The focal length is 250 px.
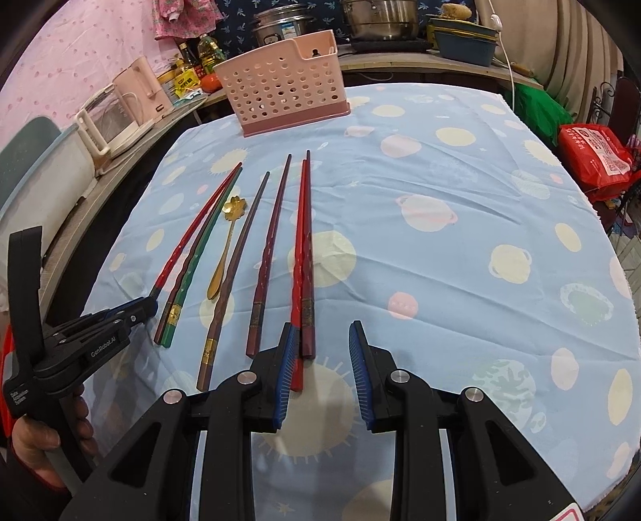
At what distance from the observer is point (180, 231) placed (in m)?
0.26

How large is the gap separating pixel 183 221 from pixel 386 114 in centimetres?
31.7

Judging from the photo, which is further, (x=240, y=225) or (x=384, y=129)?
(x=384, y=129)

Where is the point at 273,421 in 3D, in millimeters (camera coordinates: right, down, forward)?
(-15, 45, 63)

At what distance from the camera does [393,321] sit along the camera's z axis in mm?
147

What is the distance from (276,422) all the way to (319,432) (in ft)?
0.24

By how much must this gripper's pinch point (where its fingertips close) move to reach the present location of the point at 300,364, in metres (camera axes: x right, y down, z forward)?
(-0.014, 0.021, 0.015)

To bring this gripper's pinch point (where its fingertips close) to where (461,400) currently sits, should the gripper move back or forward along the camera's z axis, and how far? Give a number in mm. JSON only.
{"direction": "back", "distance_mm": 67}

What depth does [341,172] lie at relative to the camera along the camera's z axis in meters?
0.24

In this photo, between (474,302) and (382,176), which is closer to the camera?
(474,302)

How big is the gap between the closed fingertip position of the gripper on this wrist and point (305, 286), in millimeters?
52

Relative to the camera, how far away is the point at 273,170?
0.28 metres

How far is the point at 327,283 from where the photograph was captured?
0.567ft

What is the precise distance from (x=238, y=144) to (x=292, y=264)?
0.29 meters

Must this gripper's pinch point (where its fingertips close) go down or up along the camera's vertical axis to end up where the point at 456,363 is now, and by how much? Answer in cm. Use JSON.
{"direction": "down", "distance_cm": 1.8}

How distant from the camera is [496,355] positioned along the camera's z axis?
4.61 inches

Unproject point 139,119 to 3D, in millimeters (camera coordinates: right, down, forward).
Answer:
(-567, -465, 502)

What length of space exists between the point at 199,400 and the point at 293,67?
0.38 m

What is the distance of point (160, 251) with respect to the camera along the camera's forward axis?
9.71 inches

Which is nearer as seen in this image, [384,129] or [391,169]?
[391,169]

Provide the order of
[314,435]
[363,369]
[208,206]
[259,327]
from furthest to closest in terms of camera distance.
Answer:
1. [208,206]
2. [259,327]
3. [314,435]
4. [363,369]

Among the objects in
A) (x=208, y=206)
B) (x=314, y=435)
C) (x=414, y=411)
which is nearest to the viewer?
(x=414, y=411)

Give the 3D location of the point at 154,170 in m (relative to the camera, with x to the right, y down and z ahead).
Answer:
(-0.513, -0.302, 0.587)

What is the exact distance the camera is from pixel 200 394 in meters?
0.07

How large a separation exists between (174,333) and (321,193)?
0.18 m

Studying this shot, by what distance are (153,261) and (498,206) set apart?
1.182 ft

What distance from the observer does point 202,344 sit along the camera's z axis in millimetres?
168
